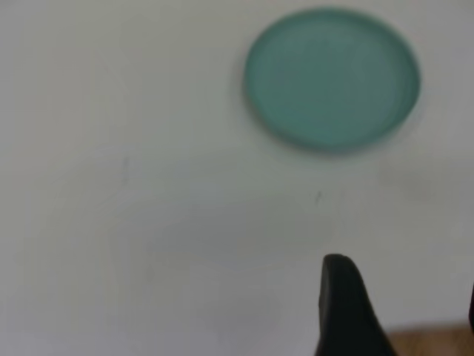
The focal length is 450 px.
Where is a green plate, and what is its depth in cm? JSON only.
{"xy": [333, 79], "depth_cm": 54.1}
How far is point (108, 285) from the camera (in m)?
0.437
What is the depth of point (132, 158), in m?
0.501
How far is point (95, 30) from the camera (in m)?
0.588
